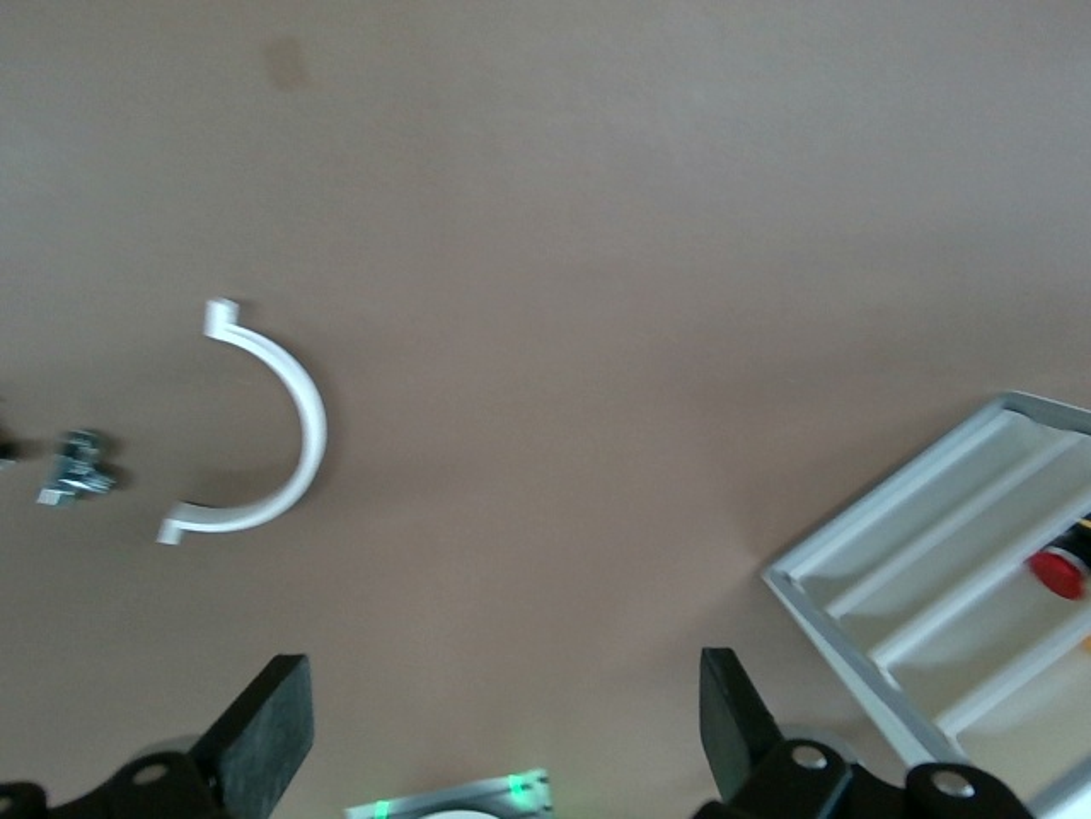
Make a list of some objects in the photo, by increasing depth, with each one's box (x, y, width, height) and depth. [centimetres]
white curved plastic part: [159, 299, 168, 245], 48.0 cm
metal bracket: [38, 430, 78, 77], 49.3 cm
white plastic tray: [765, 392, 326, 425], 51.1 cm

